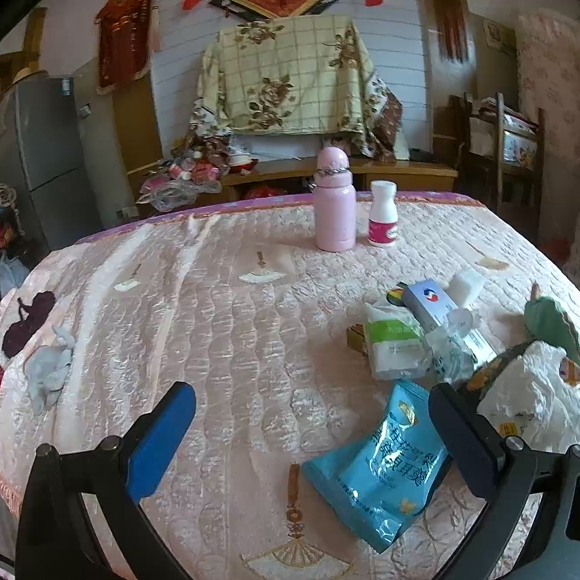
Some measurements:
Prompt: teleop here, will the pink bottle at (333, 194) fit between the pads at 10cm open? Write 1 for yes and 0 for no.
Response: 1

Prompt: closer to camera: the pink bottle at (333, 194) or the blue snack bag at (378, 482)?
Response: blue snack bag

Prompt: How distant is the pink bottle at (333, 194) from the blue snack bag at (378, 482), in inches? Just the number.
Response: 14.5

